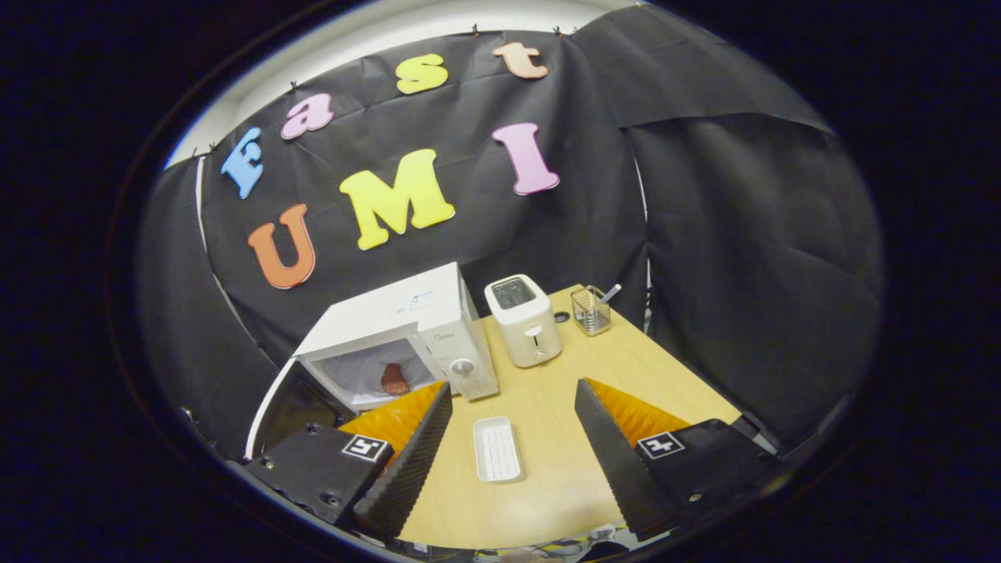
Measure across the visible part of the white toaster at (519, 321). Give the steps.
True size: about 11.6 cm
Edge pixels: (500, 329), (551, 309)
Size in the image = sqrt((551 - 500)^2 + (329 - 309)^2) = 55 px
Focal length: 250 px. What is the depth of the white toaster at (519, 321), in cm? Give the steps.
Distance from the camera = focal length * true size / size in the image = 250 * 11.6 / 55 = 52.7 cm
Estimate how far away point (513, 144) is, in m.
0.743
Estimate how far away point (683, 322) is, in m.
0.919
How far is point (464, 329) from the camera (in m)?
0.404
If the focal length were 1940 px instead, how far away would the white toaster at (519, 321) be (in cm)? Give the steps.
Distance from the camera = focal length * true size / size in the image = 1940 * 11.6 / 55 = 409.2 cm
